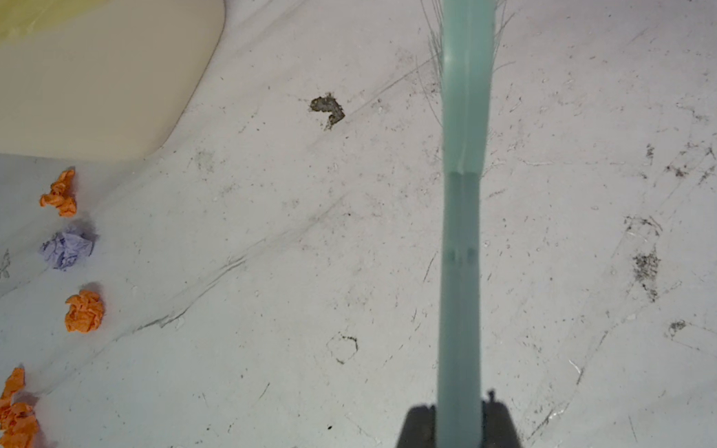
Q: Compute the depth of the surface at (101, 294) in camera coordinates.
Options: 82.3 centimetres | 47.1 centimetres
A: 47.1 centimetres
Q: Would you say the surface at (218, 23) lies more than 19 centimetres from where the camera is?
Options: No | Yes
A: Yes
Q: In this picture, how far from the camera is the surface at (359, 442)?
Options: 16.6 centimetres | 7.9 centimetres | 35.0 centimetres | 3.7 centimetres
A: 35.0 centimetres
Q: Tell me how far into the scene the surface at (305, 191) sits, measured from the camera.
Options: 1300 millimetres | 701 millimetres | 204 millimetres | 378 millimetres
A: 378 millimetres
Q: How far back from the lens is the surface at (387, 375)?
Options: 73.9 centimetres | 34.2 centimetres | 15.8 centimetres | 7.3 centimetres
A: 34.2 centimetres
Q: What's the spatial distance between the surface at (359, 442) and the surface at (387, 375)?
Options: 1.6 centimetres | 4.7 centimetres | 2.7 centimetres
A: 4.7 centimetres
